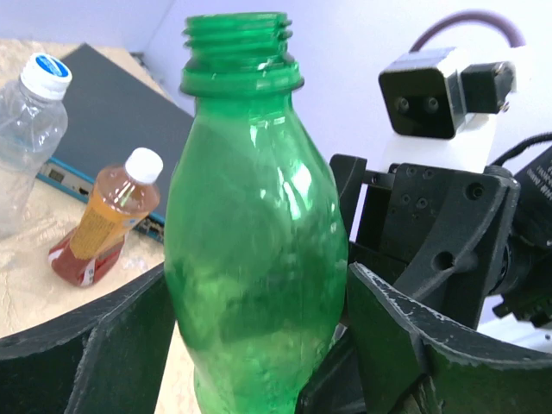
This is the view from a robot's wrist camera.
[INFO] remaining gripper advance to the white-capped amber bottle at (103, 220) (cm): 14
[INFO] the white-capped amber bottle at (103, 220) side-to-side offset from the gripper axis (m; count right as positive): -0.16
